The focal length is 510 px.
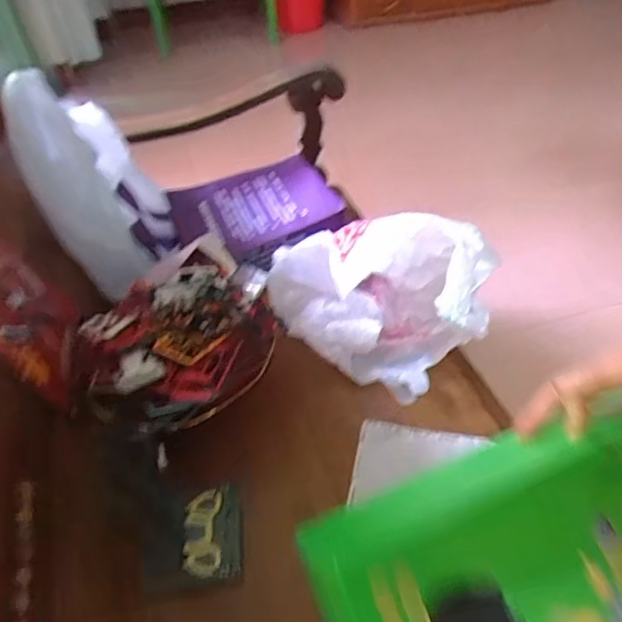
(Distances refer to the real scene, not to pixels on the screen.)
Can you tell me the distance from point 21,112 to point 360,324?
50.2 centimetres

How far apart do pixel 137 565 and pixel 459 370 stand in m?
0.45

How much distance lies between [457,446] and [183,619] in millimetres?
361

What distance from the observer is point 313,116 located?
3.142 ft

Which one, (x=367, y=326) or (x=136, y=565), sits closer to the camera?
(x=136, y=565)

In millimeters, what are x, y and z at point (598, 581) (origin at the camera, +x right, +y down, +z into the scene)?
(160, 150, 283)

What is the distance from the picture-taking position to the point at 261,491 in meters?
0.62

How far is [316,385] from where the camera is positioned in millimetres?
686

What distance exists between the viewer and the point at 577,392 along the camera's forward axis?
12.72 inches

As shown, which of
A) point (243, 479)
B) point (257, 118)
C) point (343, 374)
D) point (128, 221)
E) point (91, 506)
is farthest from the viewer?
point (257, 118)

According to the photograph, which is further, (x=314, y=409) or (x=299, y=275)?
(x=299, y=275)

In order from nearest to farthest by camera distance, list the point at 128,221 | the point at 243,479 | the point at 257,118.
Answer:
the point at 243,479
the point at 128,221
the point at 257,118

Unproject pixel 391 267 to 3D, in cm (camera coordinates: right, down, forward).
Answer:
(9.8, -5.2, 61.9)

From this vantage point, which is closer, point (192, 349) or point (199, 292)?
point (192, 349)

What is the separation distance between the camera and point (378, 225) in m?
0.65

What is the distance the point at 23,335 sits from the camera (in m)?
0.55

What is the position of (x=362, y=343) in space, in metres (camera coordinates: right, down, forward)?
(0.071, 0.044, 0.705)

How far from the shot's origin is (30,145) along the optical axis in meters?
0.65

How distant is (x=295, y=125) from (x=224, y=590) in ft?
2.78

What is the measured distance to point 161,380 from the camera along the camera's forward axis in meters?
0.57

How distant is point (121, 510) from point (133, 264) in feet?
1.30

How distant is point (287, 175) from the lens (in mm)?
962

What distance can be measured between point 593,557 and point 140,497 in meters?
0.45
